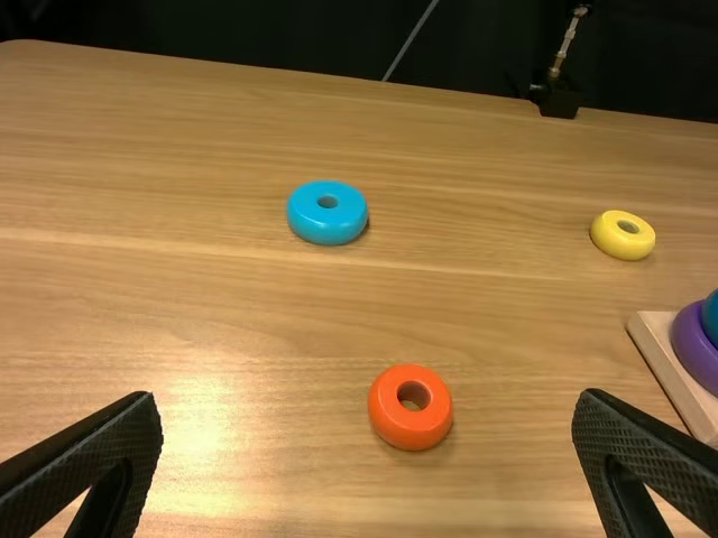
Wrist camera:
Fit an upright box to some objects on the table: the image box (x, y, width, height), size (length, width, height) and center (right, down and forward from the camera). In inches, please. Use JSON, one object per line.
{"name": "orange ring", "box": [368, 364, 84, 87], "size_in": [1.6, 1.6, 0.8], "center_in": [1.0, 2.8, 8.7]}

